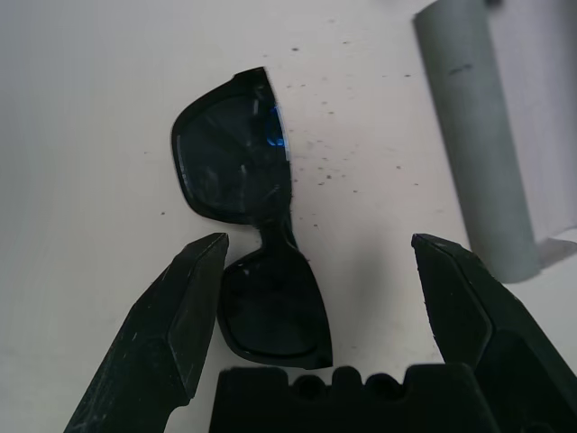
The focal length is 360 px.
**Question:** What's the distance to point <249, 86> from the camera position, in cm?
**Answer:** Depth: 15.9 centimetres.

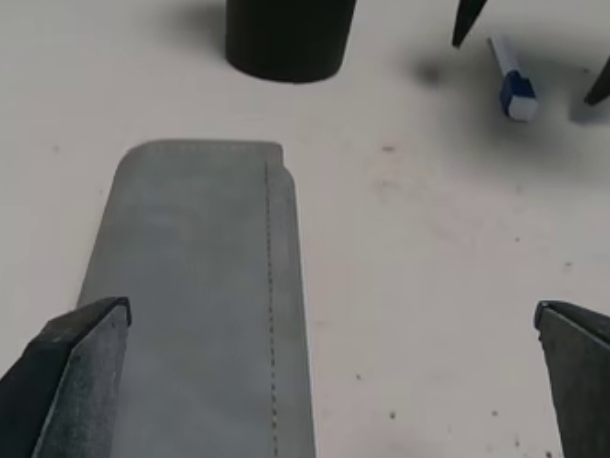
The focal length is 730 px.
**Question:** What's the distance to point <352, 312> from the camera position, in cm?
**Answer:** Depth: 21.7 centimetres.

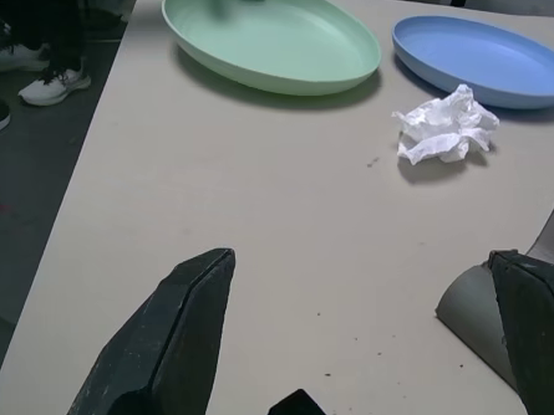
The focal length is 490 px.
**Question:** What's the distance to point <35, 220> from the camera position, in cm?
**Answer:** Depth: 124.6 centimetres.

